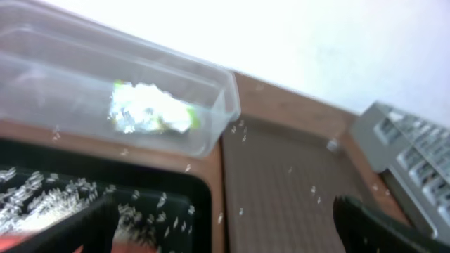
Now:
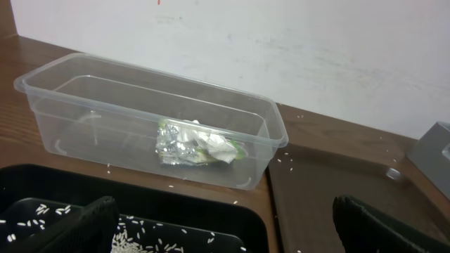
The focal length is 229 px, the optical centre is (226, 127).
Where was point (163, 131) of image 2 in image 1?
[116, 97]
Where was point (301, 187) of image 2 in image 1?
[250, 155]
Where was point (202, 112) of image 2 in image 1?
[160, 77]
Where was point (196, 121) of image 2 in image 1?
[154, 85]
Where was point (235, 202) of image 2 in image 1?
[186, 170]
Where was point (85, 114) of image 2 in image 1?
[25, 72]
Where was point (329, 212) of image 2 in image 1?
[272, 178]
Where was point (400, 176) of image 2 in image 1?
[337, 148]
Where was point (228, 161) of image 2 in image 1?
[182, 132]
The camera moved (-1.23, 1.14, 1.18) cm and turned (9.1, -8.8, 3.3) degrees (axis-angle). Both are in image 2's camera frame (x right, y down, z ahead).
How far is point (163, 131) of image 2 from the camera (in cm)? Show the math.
Same point in image 1: (116, 97)
Lens distortion: small
Corrected for the turn = (116, 97) rotated by (-9.1, 8.8, -3.3) degrees = (157, 139)
Disparity in y = 139 − 131 = 8 px, too small to triangulate
Depth by eye ≈ 26.9 cm
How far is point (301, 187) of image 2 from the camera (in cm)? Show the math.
Same point in image 1: (250, 155)
Lens distortion: small
Corrected for the turn = (250, 155) rotated by (-9.1, 8.8, -3.3) degrees = (291, 192)
Disparity in x = 291 − 301 = -10 px
Pixels from centre = 291 − 226 = 65 px
Depth = (focal length × move right − pixels from centre × move ahead) ÷ disparity = (229 × (-1.23) − 65 × 1.18) ÷ (-10) = (-281.67 − 76.7) ÷ (-10) = -358.37 ÷ (-10) = 35.8 cm
